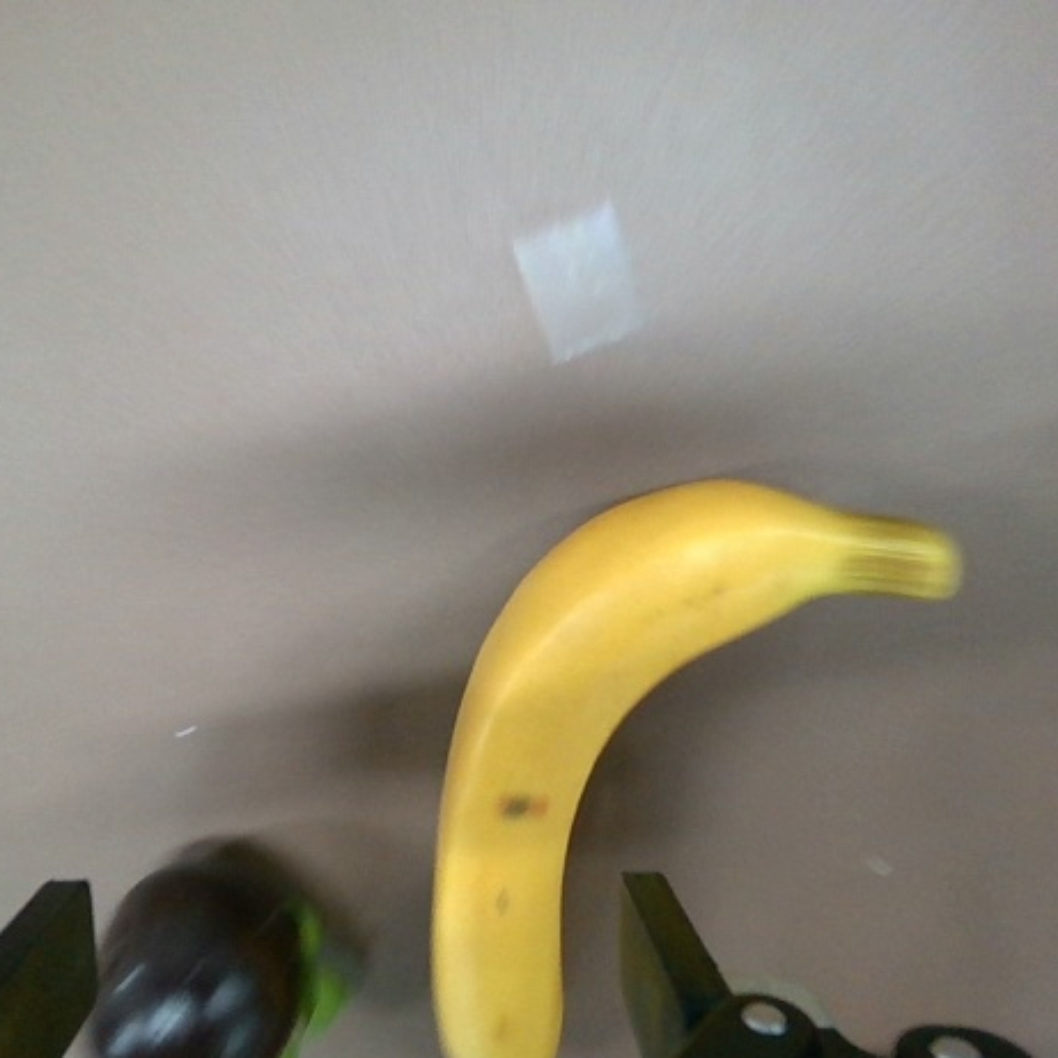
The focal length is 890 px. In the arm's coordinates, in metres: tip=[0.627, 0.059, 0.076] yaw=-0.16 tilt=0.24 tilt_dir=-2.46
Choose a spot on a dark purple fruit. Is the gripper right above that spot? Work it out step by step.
Dark purple fruit: at (203, 990)
Where the gripper would land: (430, 703)
Gap right in the image ≈ -0.050 m
Gap up in the image ≈ -0.058 m
Image right, in the arm's axes = (cos(yaw), sin(yaw)) = (cos(-0.16), sin(-0.16)) = (0.987, -0.159)
Image up, in the arm's axes = (-sin(yaw), cos(yaw)) = (0.159, 0.987)
Move = gap right × image right + gap up × image up = -0.050 × (0.987, -0.159) + (-0.058) × (0.159, 0.987) = (-0.059, -0.049) m
Target = tip + move = (0.627, 0.059) + (-0.059, -0.049) = (0.568, 0.010) m
Distance to move = √((-0.059)² + (-0.049)²) = 0.077 m
Lined up (within 0.02 m)? 0.077 ≥ 0.02, so no
